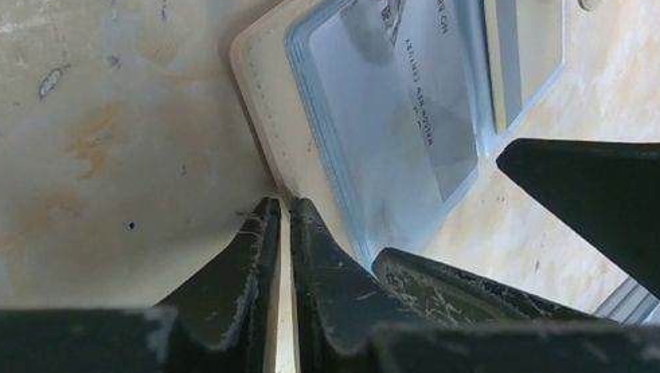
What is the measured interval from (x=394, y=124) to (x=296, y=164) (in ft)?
0.13

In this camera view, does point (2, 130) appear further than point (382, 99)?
No

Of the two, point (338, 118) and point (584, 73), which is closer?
point (338, 118)

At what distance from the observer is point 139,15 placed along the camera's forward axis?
0.11 meters

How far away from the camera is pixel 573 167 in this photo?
19.1cm

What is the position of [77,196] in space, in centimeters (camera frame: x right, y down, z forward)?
(-5.0, 0.2, 11.2)

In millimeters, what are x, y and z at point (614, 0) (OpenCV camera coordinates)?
(139, -92, 288)

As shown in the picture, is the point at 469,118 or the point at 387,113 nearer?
the point at 387,113

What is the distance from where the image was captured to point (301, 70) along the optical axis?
142mm

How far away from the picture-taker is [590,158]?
0.607ft

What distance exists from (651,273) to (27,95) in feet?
0.61

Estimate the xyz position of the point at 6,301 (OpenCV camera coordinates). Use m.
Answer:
(-0.062, 0.022, 0.108)

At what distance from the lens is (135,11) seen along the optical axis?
108 mm

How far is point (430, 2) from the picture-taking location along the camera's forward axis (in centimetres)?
17.3

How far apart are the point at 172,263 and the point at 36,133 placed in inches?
1.84

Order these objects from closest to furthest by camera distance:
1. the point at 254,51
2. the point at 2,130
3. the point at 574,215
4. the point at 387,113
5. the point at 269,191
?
the point at 2,130 → the point at 254,51 → the point at 269,191 → the point at 387,113 → the point at 574,215

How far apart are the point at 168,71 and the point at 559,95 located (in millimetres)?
210

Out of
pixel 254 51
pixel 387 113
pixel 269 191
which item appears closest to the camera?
pixel 254 51

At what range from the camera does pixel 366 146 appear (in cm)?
17.0

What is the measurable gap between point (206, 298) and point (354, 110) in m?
0.09

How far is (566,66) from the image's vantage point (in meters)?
0.27

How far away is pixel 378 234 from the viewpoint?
18.9 centimetres

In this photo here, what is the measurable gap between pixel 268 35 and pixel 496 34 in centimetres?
10.5
